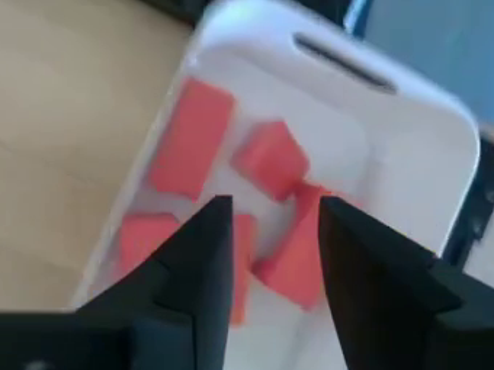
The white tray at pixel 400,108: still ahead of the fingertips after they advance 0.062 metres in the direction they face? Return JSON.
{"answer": true}
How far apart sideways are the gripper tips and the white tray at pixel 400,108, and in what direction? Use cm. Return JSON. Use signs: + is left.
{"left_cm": -8.0}
